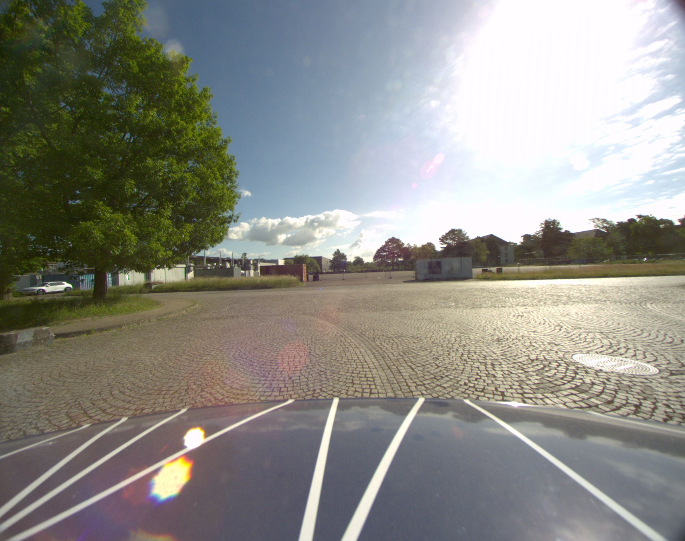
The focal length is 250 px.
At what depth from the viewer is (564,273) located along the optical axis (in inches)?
996

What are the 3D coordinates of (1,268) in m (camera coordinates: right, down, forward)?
(-14.28, -0.09, 10.26)

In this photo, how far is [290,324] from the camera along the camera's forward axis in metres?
7.93

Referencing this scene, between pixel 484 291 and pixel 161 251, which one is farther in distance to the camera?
pixel 484 291

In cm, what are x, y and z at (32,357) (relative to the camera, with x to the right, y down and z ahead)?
(-644, 180, 509)

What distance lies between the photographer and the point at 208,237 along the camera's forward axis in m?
15.4

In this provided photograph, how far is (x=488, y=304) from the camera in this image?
9771 millimetres

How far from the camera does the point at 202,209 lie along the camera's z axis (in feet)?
42.4

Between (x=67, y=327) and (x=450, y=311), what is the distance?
40.0ft

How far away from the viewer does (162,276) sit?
50.6 meters

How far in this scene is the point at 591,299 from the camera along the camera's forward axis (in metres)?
9.96

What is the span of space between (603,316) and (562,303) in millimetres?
2470

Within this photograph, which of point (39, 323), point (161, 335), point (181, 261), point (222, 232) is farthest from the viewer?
point (181, 261)

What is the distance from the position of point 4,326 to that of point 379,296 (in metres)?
13.6

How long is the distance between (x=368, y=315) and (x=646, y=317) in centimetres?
716

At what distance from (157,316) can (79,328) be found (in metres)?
2.38

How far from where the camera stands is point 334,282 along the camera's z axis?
30.7 m

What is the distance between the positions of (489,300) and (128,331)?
12.9 m

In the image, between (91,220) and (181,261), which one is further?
(181,261)

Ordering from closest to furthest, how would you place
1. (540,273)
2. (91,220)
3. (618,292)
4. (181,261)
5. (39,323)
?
(39,323) < (91,220) < (618,292) < (181,261) < (540,273)

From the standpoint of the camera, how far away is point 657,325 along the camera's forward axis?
19.6 feet

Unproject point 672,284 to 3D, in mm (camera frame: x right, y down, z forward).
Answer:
(18995, 796, 15043)
